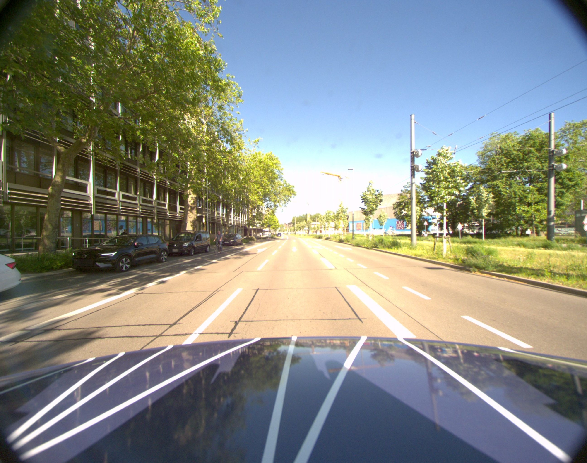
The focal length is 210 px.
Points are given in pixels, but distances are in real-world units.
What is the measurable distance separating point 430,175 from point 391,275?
6.38 meters

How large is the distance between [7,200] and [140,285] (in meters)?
12.0

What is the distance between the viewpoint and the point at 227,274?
864cm

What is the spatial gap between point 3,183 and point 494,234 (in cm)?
5866

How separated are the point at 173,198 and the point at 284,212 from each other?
1926 centimetres

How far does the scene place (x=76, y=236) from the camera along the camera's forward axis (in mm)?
16366

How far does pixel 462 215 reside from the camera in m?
42.6

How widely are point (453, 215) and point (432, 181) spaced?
45.2 metres

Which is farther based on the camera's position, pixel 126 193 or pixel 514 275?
pixel 126 193

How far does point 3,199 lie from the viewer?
11350mm

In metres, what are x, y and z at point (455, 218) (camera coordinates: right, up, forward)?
(35.92, 3.52, 45.93)

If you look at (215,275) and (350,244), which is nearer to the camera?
(215,275)

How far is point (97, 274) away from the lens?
913cm

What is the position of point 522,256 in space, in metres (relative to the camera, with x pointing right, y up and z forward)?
(11.54, -1.16, 10.46)

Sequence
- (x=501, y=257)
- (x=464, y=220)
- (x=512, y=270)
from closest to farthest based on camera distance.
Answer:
(x=512, y=270), (x=501, y=257), (x=464, y=220)

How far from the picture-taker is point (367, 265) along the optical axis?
9.74 metres

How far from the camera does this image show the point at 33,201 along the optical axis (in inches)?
496

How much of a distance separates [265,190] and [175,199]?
1344 centimetres

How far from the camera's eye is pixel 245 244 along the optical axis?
2924 cm

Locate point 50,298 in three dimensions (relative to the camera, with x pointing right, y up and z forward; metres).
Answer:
(-7.08, -1.89, 5.98)

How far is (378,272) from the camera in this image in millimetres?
8072

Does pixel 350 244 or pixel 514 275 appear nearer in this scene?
pixel 514 275

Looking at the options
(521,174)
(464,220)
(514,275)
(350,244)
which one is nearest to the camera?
(514,275)
